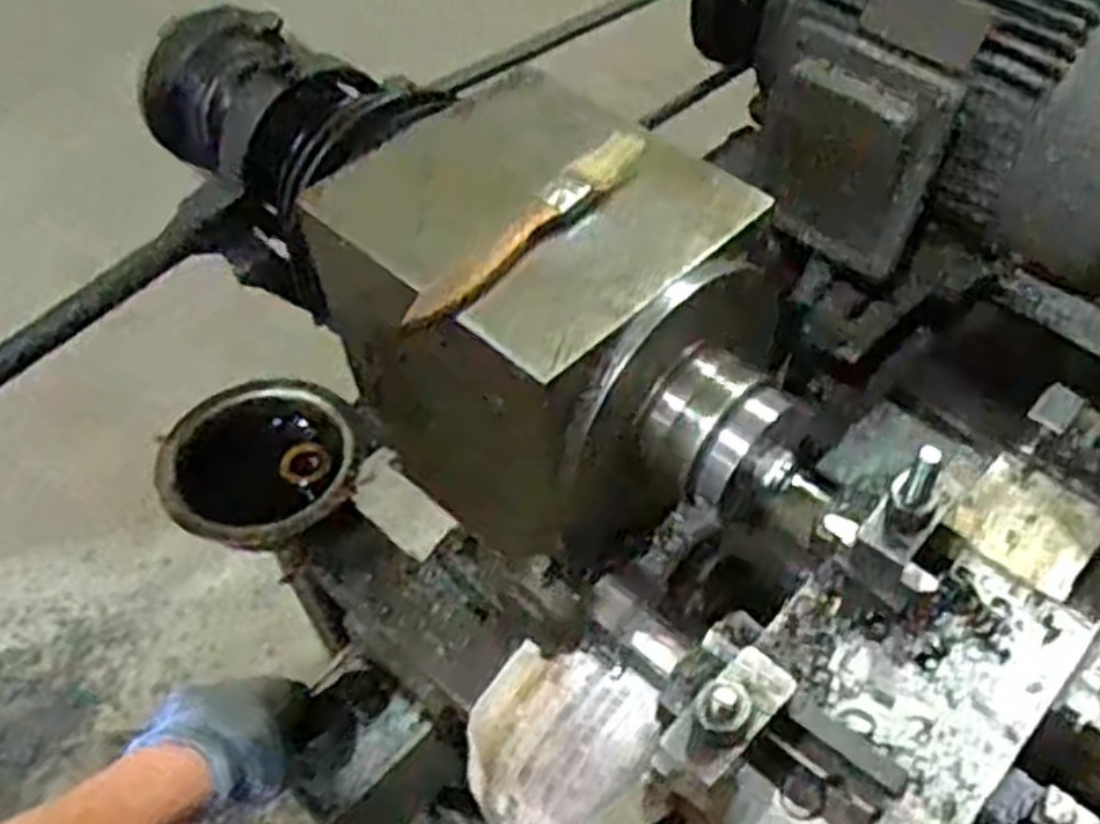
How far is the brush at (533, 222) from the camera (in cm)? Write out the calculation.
Edge pixels: (408, 331), (645, 132)
Real size across the view ≈ 14.2 cm
Size in the image = √((645 − 408)² + (331 − 132)²) = 309 px
Focal length ≈ 1010 px
Distance from the camera = focal length × real size / size in the image = 1010 × 14.2 / 309 = 46.4 cm
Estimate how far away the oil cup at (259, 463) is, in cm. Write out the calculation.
Edge pixels: (155, 459), (362, 458)
Real size across the view ≈ 14.3 cm
Size in the image = √((362 − 155)² + (459 − 458)²) = 207 px
Distance from the camera = focal length × real size / size in the image = 1010 × 14.3 / 207 = 69.8 cm
